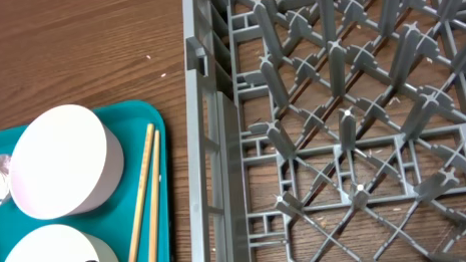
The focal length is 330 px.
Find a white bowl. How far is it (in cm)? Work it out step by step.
Location: (66, 162)
Edge pixels: (10, 172), (120, 148)
Size in the image = sqrt((120 - 10)^2 + (172 - 148)^2) = 113 px
Physical size: about 11.8 cm
Distance = focal length * physical size / size in the image = 330 * 11.8 / 113 = 34.5 cm
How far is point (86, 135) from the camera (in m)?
0.34
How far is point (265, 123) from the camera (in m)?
0.30
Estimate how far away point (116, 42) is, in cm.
41.4
